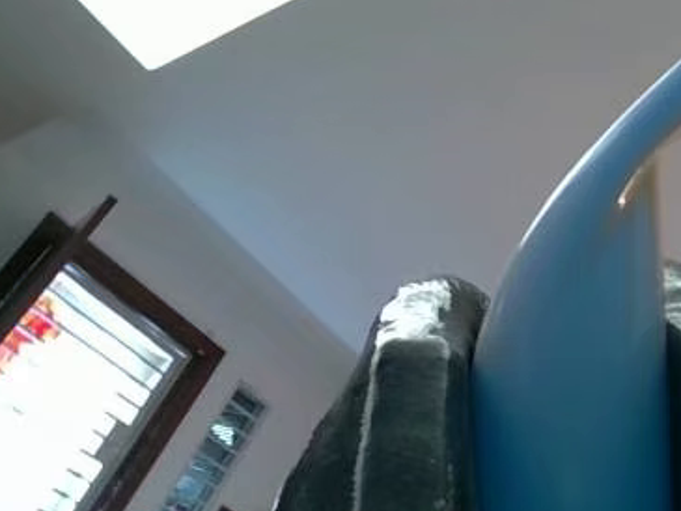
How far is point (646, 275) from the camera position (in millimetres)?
67

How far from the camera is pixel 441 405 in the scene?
6.5 centimetres

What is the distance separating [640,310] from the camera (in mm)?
66

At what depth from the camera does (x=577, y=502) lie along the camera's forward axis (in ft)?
0.21

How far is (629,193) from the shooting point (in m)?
0.07

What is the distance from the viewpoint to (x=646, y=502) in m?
0.07

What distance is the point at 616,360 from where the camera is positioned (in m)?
0.07
